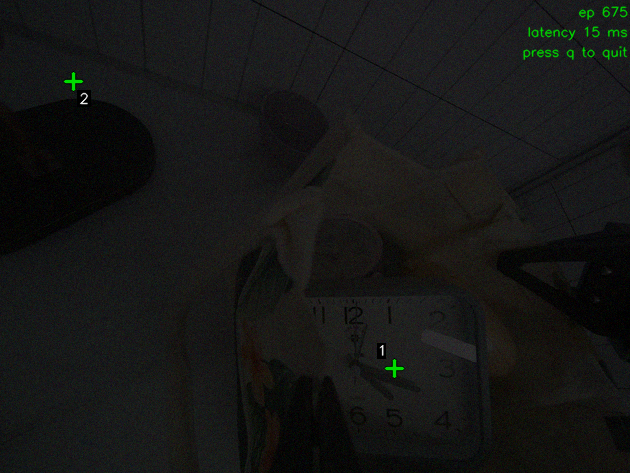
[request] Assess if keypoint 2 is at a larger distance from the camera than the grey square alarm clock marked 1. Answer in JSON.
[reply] {"answer": true}
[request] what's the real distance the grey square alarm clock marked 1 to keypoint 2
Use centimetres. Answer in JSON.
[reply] {"answer_cm": 46.1}
